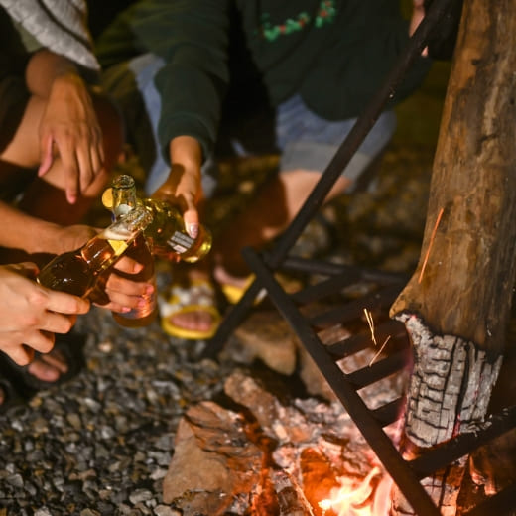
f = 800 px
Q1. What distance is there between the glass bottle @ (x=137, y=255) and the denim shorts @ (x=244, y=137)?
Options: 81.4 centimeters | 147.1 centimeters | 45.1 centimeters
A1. 45.1 centimeters

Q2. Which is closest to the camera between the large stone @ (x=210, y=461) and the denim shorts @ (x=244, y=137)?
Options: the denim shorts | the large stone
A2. the large stone

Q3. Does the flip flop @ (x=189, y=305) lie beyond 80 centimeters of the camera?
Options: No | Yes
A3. Yes

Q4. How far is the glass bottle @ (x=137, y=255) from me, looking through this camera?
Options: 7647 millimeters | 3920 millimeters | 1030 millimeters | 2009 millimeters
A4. 1030 millimeters

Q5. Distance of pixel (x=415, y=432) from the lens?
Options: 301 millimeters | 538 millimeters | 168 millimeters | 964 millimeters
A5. 964 millimeters

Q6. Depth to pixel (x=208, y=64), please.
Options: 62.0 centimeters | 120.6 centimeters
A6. 120.6 centimeters

